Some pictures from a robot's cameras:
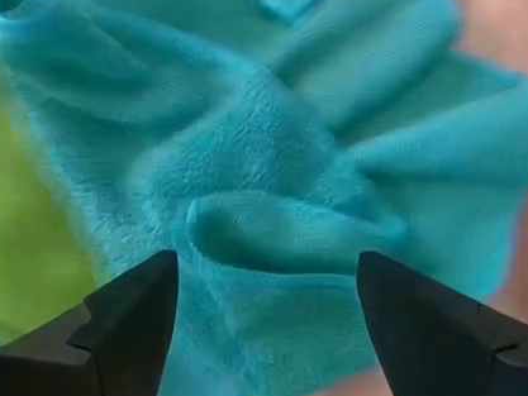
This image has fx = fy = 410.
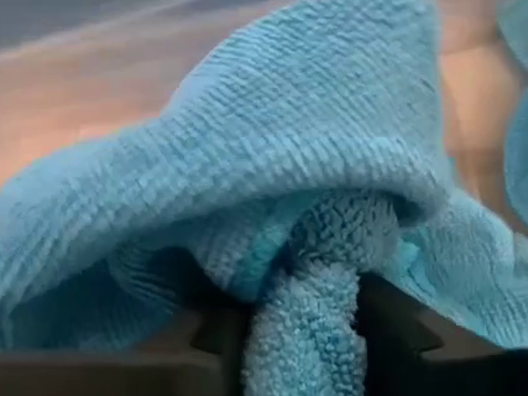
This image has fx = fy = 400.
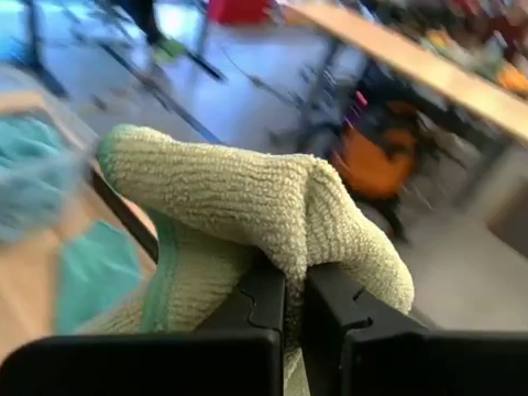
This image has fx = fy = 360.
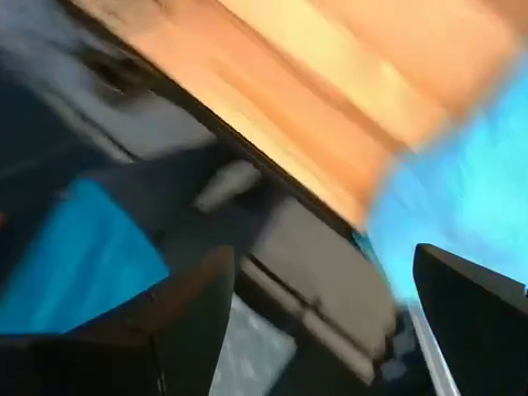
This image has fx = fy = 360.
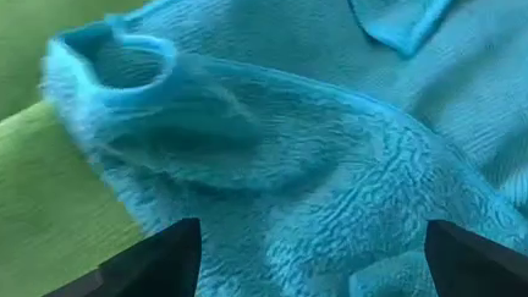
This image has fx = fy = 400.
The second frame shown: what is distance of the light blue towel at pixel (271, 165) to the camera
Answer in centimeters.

I'd say 7.5 cm.

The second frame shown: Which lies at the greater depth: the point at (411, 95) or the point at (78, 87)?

The point at (78, 87) is further.

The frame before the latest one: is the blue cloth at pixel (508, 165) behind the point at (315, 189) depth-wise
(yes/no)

No.

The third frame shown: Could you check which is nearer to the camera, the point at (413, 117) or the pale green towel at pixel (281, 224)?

The pale green towel at pixel (281, 224), I think.

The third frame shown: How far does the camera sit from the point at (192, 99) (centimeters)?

279.7 cm.

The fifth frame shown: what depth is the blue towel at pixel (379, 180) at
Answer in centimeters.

I'd estimate 12.7 cm.

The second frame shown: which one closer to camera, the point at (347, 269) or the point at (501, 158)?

The point at (347, 269), by the look of it.

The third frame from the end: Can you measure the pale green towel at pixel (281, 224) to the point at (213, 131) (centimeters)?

I get 253.8 cm.

